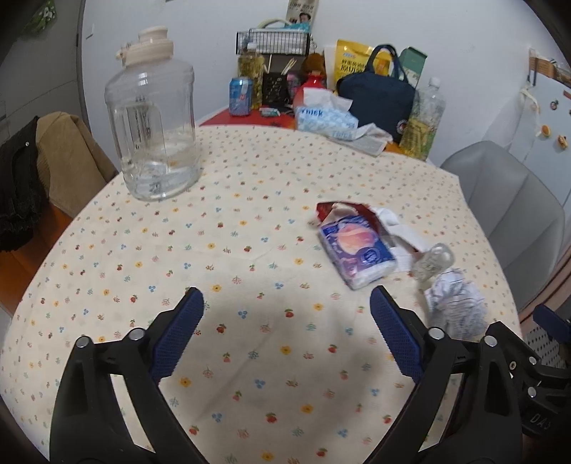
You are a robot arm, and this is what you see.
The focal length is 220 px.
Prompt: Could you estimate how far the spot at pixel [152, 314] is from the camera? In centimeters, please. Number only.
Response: 15.3

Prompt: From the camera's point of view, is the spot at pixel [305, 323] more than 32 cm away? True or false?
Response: false

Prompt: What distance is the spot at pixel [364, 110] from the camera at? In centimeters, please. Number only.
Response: 50.4

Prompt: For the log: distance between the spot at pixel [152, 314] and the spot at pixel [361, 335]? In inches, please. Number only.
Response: 7.0

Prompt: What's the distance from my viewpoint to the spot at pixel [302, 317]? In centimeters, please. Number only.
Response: 17.1

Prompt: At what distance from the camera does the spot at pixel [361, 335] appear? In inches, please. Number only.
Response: 6.3

